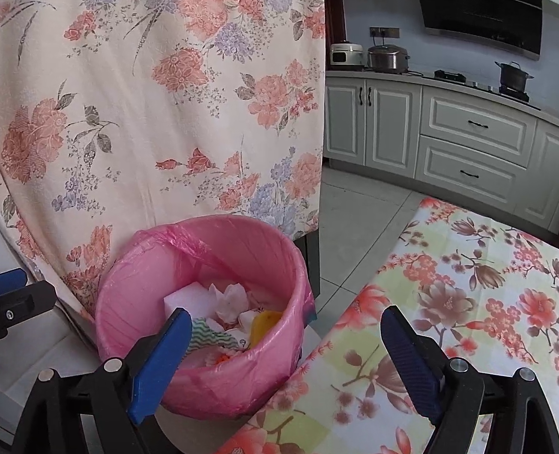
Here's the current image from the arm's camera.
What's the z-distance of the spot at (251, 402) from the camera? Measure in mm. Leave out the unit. 213
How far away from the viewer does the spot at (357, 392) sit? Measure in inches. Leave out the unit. 8.2
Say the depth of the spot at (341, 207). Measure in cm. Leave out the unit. 159.8
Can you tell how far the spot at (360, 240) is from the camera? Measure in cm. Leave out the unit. 132.3
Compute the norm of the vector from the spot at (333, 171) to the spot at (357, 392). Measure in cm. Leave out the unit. 193.8
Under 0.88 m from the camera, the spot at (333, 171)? no
